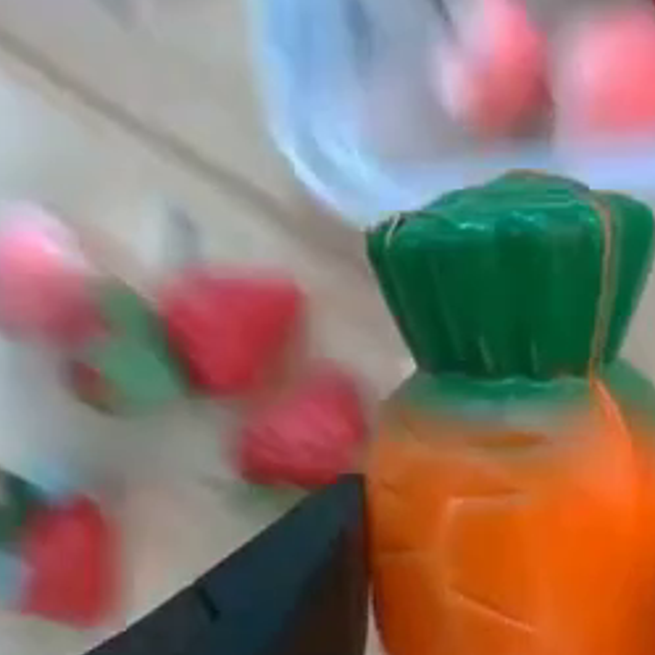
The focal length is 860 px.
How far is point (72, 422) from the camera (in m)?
0.231
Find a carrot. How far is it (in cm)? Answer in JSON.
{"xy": [524, 456], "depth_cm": 8.8}
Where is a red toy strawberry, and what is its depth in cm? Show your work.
Position in the image: (301, 435)
Edges: (251, 479), (362, 396)
Size in pixels = sqrt((362 - 251)**2 + (479 - 396)**2) = 139 px
Physical size ~ 3.2 cm
Depth = focal length * physical size / size in pixels = 860 * 3.2 / 139 = 19.8 cm
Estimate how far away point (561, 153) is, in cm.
20.1
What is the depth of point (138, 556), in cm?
22.6
